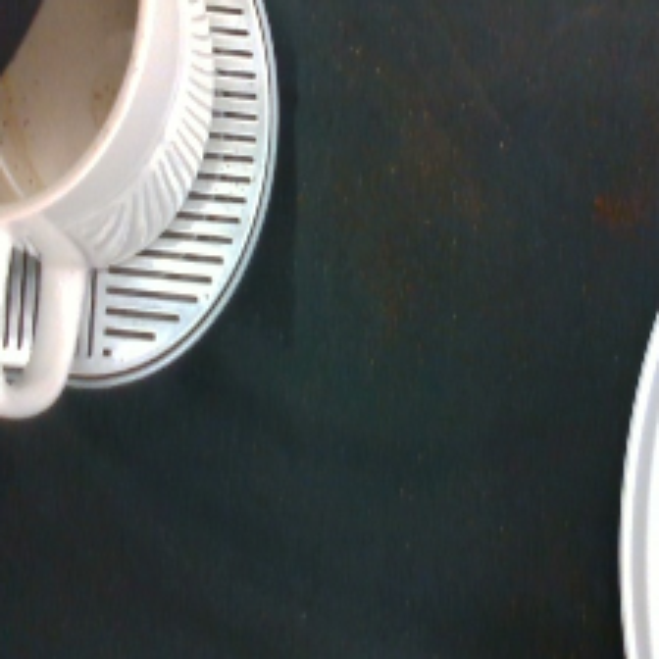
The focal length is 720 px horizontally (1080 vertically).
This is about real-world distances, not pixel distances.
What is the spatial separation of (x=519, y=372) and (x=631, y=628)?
84 millimetres

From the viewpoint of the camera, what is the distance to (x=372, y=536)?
318 mm

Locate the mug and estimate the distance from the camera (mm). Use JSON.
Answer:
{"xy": [89, 119], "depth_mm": 295}

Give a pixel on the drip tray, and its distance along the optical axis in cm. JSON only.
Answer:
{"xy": [207, 236], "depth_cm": 29.8}

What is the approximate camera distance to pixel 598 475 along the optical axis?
1.048 feet

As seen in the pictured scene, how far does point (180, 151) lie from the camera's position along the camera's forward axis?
0.277m

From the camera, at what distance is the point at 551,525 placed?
319 millimetres

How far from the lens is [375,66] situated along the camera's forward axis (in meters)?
0.323

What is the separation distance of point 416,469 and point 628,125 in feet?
0.455

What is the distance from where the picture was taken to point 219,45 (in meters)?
0.298

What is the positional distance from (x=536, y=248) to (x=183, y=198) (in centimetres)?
15.4

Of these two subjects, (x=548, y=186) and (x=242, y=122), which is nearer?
(x=242, y=122)

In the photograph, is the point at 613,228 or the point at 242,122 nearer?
the point at 242,122

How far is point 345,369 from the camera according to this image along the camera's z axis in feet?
1.048

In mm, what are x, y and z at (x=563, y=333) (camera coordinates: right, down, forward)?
(99, 1, 321)

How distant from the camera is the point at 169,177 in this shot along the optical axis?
27.3cm

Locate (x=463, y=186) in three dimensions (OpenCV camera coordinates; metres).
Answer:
(0.055, -0.043, 0.323)

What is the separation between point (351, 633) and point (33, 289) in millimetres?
164

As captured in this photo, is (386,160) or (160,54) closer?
(160,54)
